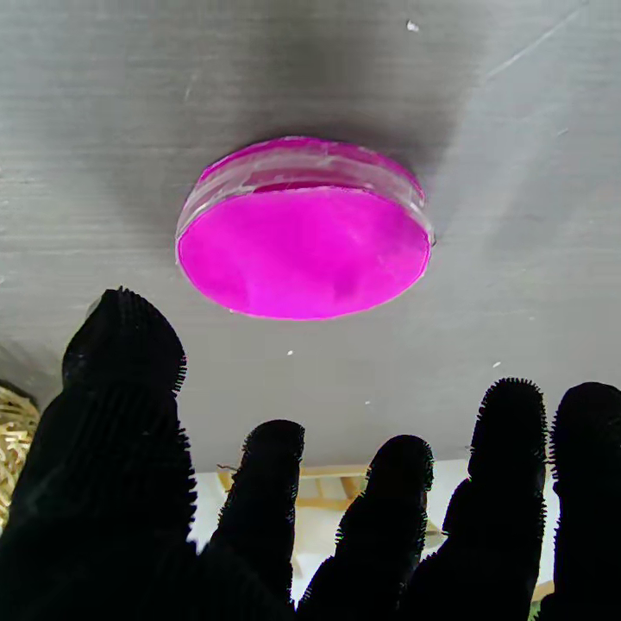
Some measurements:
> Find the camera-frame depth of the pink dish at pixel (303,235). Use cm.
Close to 15.6 cm.
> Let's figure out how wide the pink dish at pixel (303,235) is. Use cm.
It measures about 8.4 cm.
